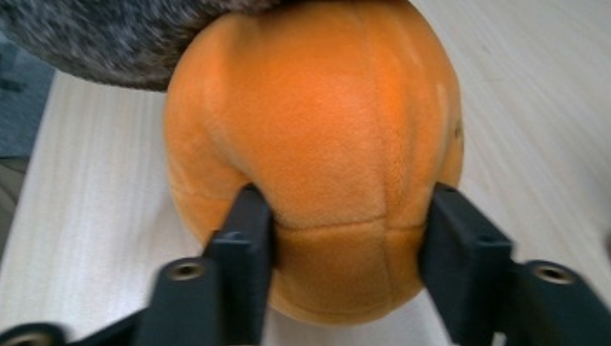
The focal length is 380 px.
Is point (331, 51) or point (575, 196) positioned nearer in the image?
point (331, 51)

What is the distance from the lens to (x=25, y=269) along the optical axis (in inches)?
6.50

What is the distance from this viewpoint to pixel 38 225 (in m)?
0.18

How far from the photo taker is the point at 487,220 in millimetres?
77

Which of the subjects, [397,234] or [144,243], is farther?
[144,243]

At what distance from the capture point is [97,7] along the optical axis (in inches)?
4.44

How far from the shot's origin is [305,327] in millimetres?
167

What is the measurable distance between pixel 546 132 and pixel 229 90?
11.00 inches

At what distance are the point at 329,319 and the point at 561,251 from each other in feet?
0.61

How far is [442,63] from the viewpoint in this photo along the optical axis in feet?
0.30

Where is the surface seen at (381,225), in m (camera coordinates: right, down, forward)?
(0.017, 0.012, 0.082)

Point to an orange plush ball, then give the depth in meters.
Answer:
(322,120), 0.077 meters

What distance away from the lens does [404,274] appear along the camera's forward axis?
0.09 m

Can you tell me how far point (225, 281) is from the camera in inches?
2.75

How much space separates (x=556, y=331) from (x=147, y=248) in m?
0.17

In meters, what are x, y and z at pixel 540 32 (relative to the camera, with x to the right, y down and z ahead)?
(0.240, -0.144, 0.382)

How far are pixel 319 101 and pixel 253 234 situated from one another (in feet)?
0.10

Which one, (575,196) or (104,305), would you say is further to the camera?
(575,196)
